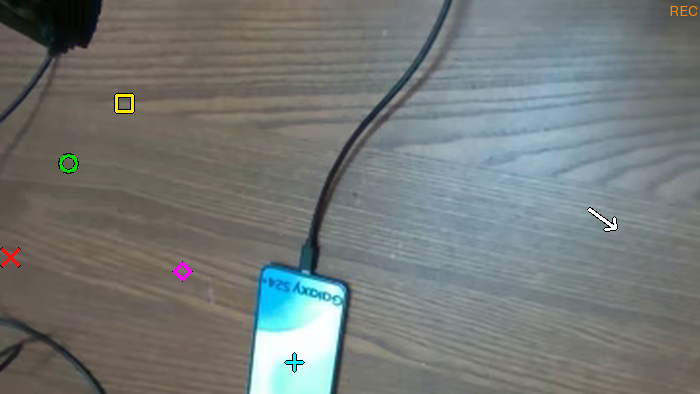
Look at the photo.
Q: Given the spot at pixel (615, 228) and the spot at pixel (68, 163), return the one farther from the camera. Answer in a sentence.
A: The spot at pixel (68, 163) is the farther one.
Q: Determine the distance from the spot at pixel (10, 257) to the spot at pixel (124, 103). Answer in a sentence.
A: That's roughly 20.7 cm.
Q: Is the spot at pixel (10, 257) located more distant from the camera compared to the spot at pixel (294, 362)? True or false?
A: True
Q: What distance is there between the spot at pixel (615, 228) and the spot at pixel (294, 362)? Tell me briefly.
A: Close to 27.2 cm.
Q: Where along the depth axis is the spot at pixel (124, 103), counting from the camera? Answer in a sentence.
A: The depth is 55.2 cm.
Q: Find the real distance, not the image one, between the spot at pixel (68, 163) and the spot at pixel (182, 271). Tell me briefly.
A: ~14.3 cm
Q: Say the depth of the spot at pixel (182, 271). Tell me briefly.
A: About 55.5 cm.
